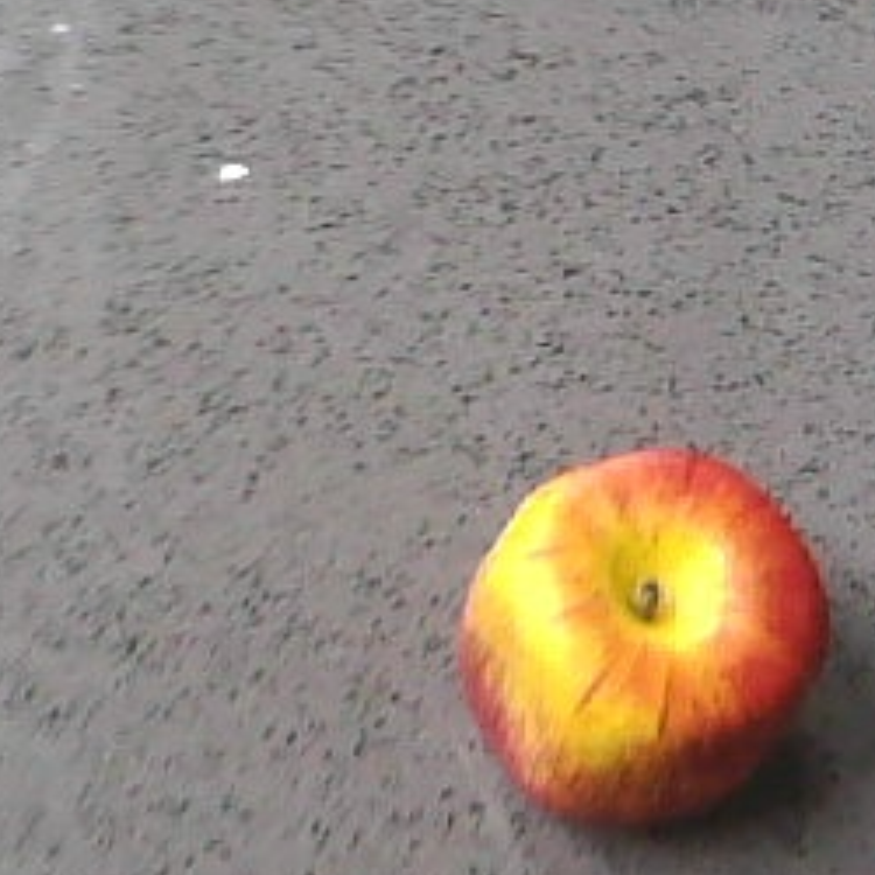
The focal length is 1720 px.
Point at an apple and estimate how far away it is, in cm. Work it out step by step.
Location: (649, 614)
Edge pixels: (532, 798), (745, 478)
Size in the image = sqrt((745 - 532)**2 + (798 - 478)**2) = 384 px
True size ~ 7.5 cm
Distance = focal length * true size / size in the image = 1720 * 7.5 / 384 = 33.6 cm
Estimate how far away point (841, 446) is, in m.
0.418
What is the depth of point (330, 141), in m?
0.455
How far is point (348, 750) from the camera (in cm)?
37.2
